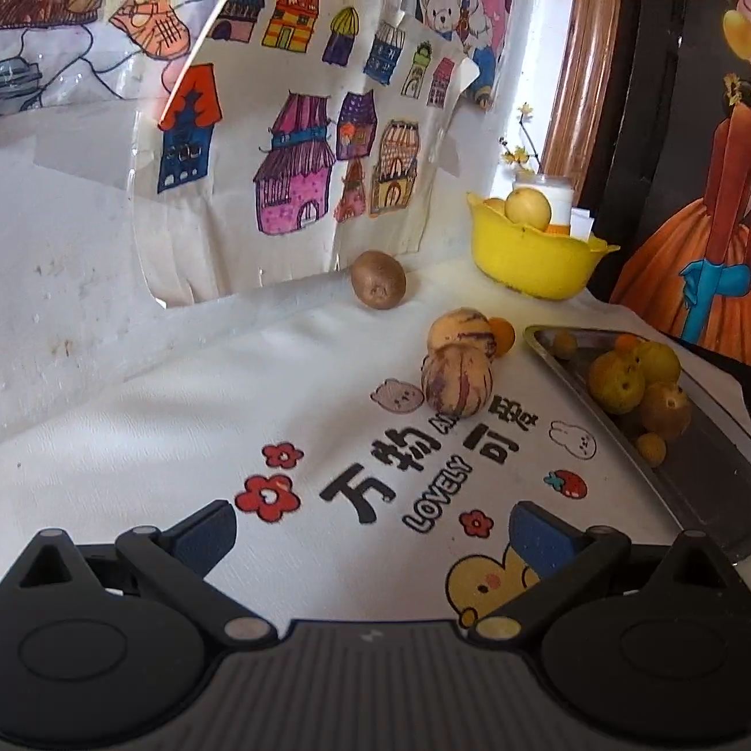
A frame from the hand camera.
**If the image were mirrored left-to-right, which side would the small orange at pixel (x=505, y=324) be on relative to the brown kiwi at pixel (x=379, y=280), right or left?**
left

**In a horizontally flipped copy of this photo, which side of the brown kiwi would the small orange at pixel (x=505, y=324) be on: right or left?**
left

